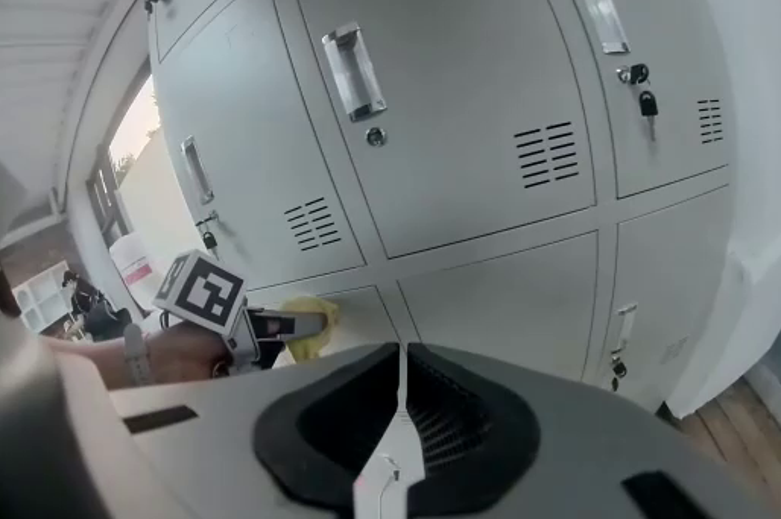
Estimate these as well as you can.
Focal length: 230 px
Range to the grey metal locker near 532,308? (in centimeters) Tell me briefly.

28.8 cm, roughly.

